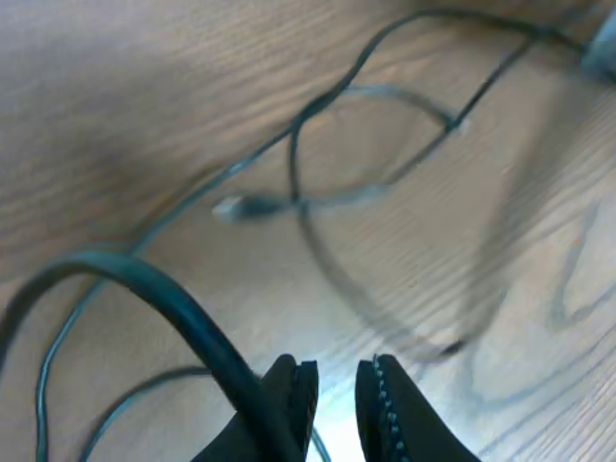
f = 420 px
(1) what depth is the point at x=588, y=45 at
[inches] Number only.
Solution: 14.7
(2) what depth is the point at x=342, y=307 at
[inches] Number only.
Solution: 11.2
(3) what depth is the point at x=322, y=411 at
[inches] Number only.
Solution: 10.5
